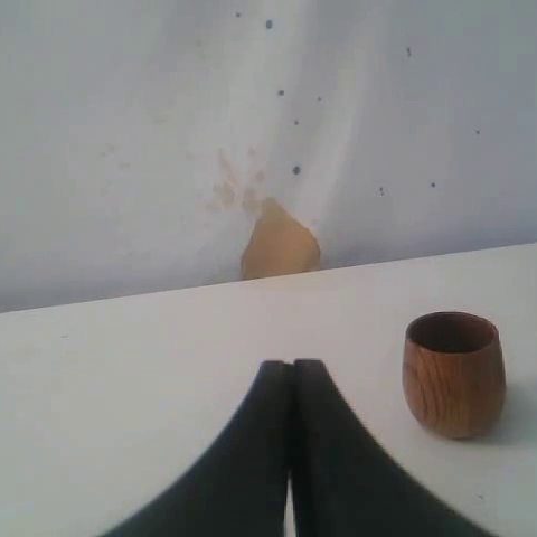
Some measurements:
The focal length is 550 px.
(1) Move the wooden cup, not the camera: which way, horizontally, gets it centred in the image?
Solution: left
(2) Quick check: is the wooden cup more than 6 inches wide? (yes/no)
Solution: No.
